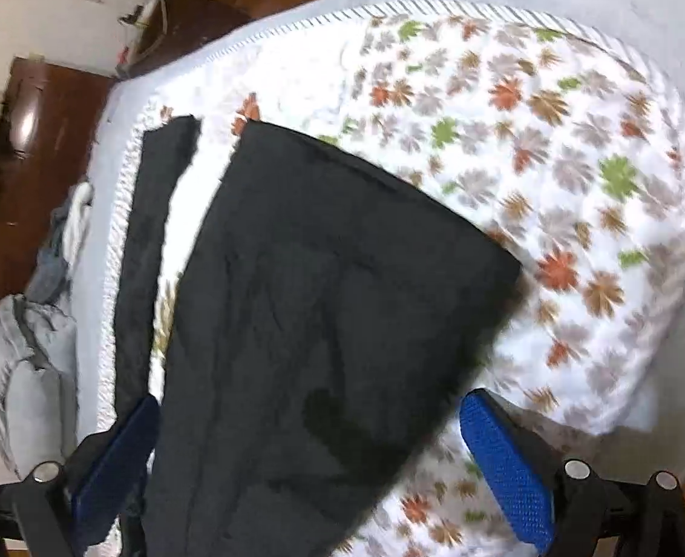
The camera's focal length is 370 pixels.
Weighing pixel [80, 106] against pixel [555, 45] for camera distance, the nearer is pixel [555, 45].
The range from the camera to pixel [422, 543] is 12.1 centimetres.
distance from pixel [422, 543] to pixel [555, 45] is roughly 19.3 centimetres
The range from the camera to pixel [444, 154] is 12.5 centimetres.
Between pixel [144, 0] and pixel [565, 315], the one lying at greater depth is pixel [144, 0].
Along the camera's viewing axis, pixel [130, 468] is 8.2 centimetres out.
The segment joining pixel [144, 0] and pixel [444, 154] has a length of 210.4 centimetres.
